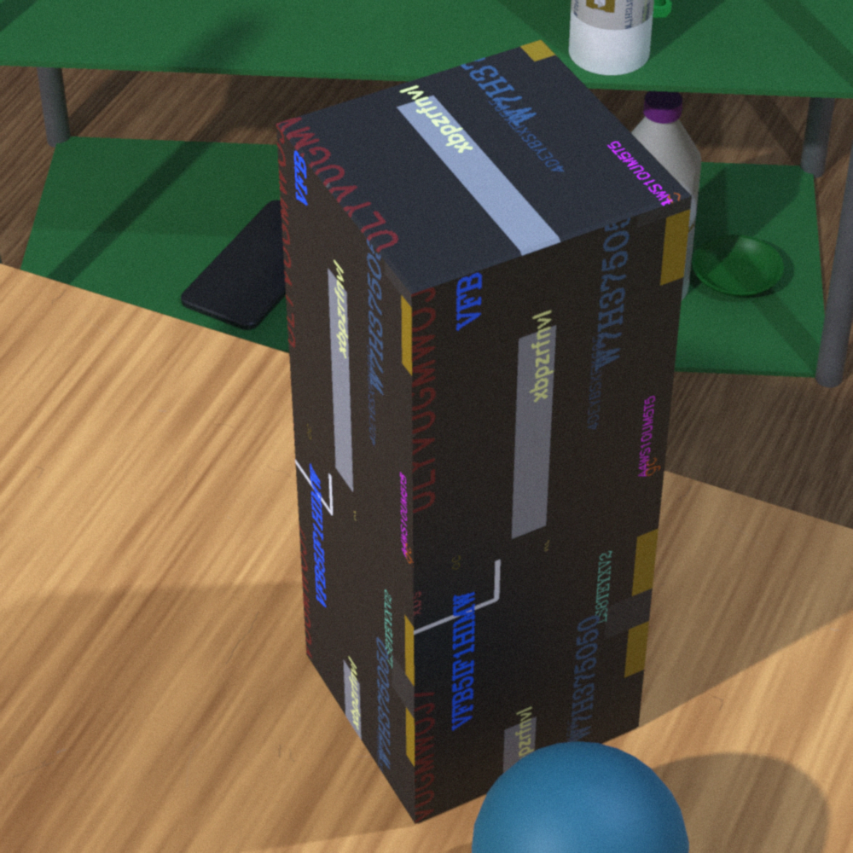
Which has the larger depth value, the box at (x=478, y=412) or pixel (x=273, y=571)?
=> pixel (x=273, y=571)
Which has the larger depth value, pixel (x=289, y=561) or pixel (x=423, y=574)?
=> pixel (x=289, y=561)
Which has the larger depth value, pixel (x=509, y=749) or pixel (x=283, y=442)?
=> pixel (x=283, y=442)
